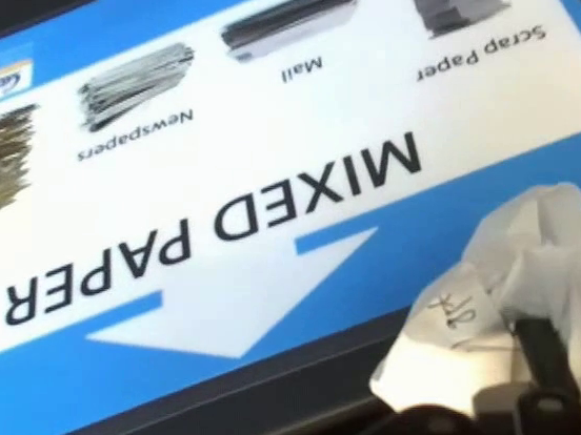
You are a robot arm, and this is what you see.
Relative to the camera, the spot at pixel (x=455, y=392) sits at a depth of 6 in.
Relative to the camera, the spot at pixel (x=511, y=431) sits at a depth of 5 in.
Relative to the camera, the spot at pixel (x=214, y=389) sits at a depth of 9 in.
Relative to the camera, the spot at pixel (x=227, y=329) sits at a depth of 9 in.
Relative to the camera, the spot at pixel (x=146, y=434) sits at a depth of 9 in.
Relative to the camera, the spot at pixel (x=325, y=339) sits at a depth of 9 in.
